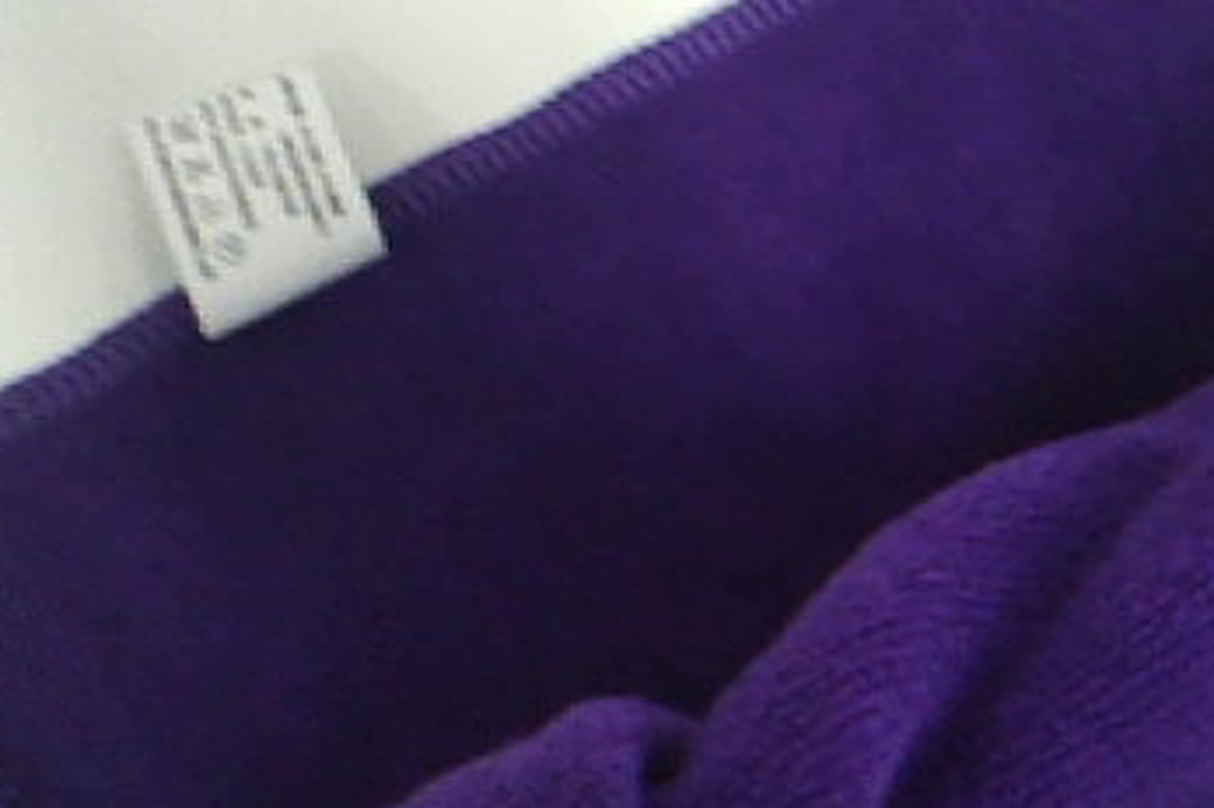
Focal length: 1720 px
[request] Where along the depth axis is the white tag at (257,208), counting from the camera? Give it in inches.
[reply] 8.9 inches.
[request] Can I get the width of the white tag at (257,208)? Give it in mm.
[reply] 26 millimetres.
